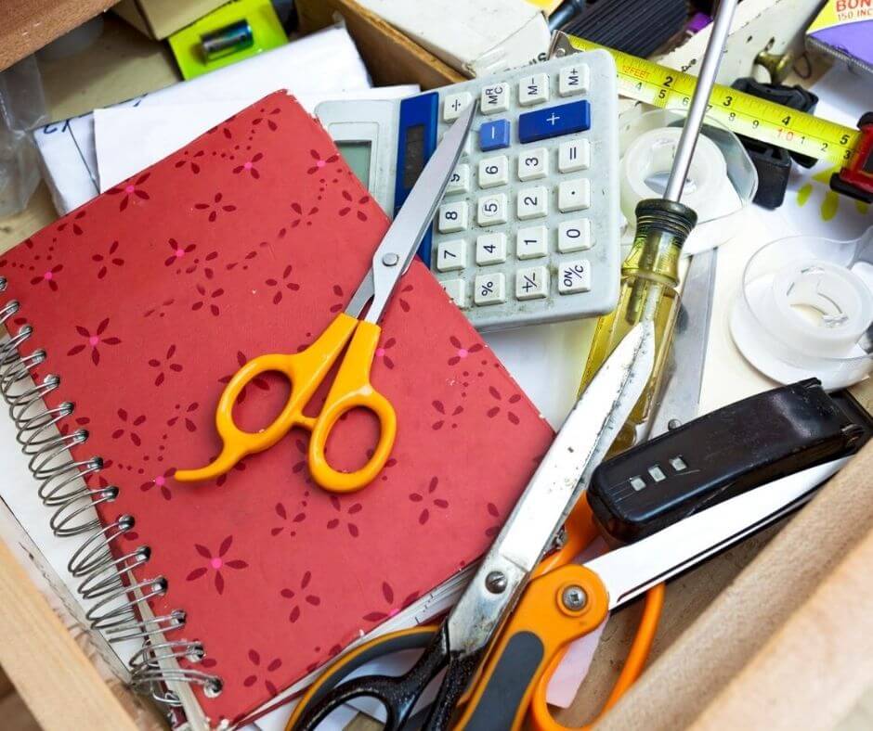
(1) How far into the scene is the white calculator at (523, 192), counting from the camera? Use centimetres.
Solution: 48.0 cm
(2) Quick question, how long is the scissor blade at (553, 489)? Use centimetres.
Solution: 12.5 cm
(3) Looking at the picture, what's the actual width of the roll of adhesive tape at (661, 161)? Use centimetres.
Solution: 4.6 cm
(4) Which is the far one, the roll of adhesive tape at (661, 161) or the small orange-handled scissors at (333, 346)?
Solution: the roll of adhesive tape
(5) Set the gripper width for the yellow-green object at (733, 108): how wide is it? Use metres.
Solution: 0.016 m
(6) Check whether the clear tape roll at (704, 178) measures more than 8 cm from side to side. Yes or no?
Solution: no
